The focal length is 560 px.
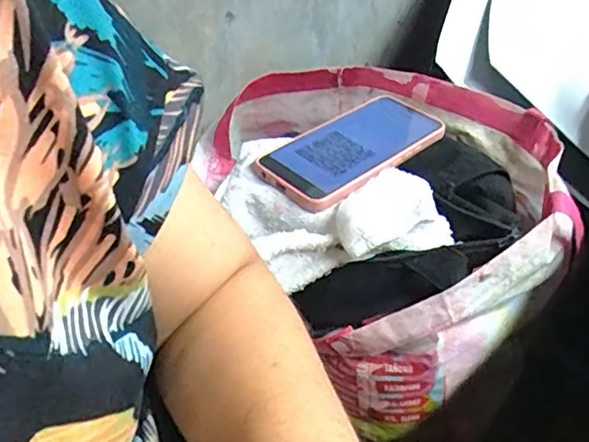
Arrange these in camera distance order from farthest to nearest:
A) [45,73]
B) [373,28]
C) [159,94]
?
[373,28] > [159,94] > [45,73]

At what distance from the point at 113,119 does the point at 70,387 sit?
0.10 m

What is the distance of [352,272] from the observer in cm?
39.8

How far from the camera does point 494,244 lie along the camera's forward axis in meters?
0.39

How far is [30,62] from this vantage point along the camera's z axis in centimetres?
19.2

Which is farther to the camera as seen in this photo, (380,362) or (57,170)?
(380,362)

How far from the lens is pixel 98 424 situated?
8.56 inches

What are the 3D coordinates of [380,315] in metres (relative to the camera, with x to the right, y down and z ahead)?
(0.058, 0.064, 0.374)

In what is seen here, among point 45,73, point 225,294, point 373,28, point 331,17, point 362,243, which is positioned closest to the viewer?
point 45,73

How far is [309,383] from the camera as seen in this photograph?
0.25 m

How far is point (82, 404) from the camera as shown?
0.21 meters

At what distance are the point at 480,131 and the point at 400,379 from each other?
10.16 inches

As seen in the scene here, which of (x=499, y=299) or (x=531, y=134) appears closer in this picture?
(x=499, y=299)

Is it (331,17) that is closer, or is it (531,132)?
(531,132)

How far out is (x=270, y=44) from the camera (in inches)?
27.89

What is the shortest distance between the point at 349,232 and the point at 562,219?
0.17 m

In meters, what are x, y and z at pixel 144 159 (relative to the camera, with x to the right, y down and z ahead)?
(-0.062, -0.025, 0.235)

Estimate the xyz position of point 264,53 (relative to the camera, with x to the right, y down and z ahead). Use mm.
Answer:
(-37, -209, 700)

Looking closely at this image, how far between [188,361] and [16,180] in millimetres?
117

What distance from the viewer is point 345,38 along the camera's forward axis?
0.83 m

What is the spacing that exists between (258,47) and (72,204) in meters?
0.52

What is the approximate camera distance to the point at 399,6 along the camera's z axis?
968 millimetres
